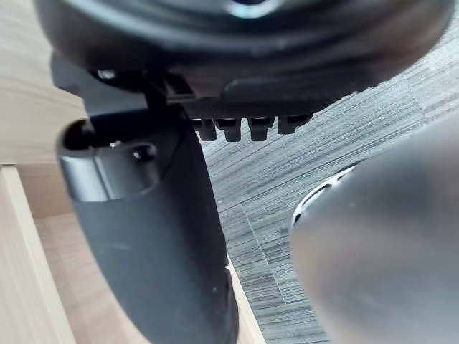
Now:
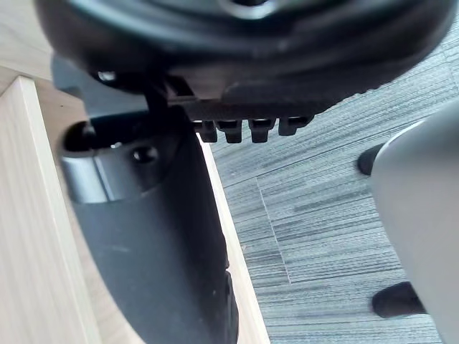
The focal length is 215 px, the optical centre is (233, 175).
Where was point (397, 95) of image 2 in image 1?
[360, 116]
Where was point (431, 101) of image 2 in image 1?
[393, 119]
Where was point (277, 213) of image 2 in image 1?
[265, 237]
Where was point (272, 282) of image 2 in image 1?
[269, 303]
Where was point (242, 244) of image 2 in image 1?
[235, 268]
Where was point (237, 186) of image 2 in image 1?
[225, 213]
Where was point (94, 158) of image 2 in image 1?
on the gripper
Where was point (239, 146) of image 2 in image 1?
[222, 175]
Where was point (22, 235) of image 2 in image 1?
[19, 300]
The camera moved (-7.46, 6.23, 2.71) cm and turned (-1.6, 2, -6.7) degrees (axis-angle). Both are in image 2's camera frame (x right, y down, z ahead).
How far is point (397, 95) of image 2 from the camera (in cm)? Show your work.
Same point in image 1: (360, 116)
Lens distortion: small
With the camera's turn undone = (360, 116) rotated by (1.6, -2, 6.7) degrees = (357, 125)
Shift in x = 357 - 397 = -40 px
Pixels from centre = 357 - 233 = 124 px
Depth = (focal length * move right - pixels from centre * move ahead) / shift = (215 * (-7.46) - 124 * 2.71) / (-40) = (-1603.9 - 336.04) / (-40) = -1939.94 / (-40) = 48.5 cm
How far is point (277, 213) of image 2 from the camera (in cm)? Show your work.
Same point in image 1: (265, 237)
Lens distortion: small
With the camera's turn undone = (265, 237) rotated by (1.6, -2, 6.7) degrees = (250, 233)
Shift in x = 250 - 277 = -27 px
Pixels from centre = 250 - 233 = 17 px
Depth = (focal length * move right - pixels from centre * move ahead) / shift = (215 * (-7.46) - 17 * 2.71) / (-27) = (-1603.9 - 46.07) / (-27) = -1649.97 / (-27) = 61.1 cm
